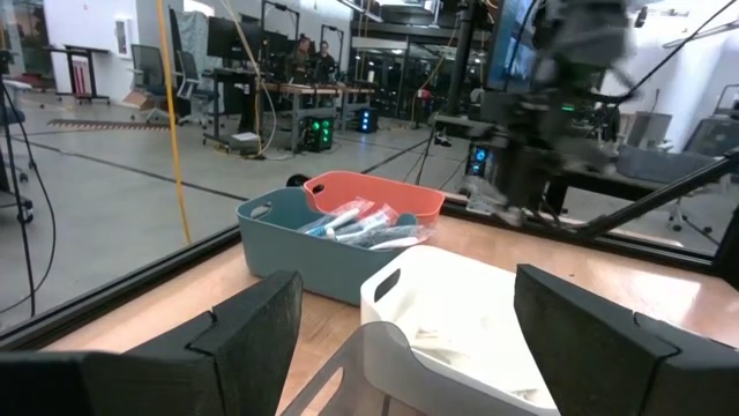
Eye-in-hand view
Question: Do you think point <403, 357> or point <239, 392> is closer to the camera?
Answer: point <239, 392>

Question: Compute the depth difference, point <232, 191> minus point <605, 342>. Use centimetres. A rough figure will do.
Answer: 301

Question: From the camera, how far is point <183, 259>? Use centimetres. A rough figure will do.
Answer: 44

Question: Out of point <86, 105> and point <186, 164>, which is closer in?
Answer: point <186, 164>

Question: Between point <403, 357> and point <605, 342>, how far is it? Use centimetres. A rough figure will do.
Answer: 21

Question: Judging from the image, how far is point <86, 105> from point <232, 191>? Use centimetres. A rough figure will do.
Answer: 381

